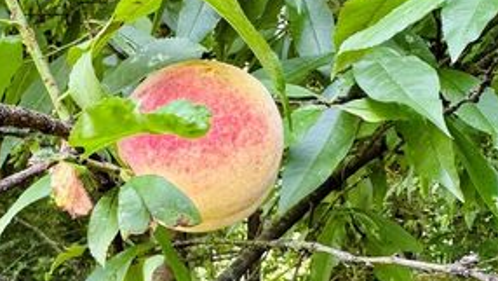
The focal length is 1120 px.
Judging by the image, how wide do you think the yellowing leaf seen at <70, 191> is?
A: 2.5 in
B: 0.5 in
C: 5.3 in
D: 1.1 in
B: 0.5 in
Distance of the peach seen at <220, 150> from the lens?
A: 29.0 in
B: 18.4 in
B: 18.4 in
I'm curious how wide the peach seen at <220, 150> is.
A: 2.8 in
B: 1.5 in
A: 2.8 in
